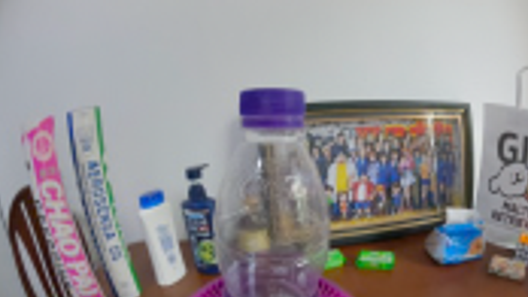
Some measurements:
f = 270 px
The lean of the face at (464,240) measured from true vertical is 17 deg.
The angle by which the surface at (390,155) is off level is 79 deg.
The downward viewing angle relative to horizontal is 8 deg.
